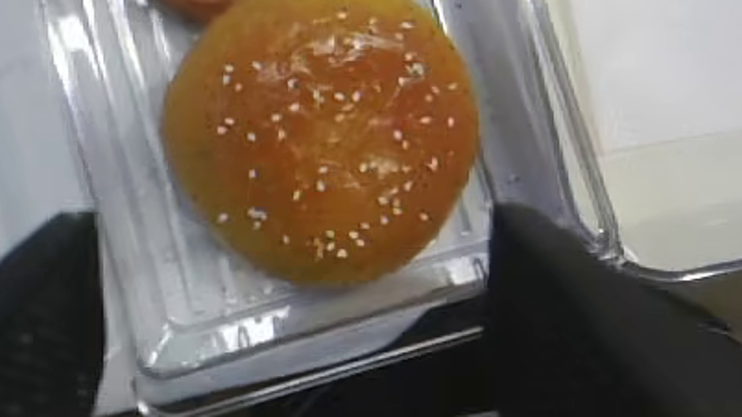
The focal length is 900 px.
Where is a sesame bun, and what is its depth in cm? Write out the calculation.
Location: (323, 131)
Opposite edges: (204, 36), (446, 217)
Apparent size = √((446 - 204)² + (217 - 36)²) = 302 px
Physical size ≈ 8.3 cm
Distance from the camera = focal length · physical size / apparent size = 900 · 8.3 / 302 = 24.7 cm
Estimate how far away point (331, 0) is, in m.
0.24
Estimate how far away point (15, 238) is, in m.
0.29
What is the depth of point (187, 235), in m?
0.29
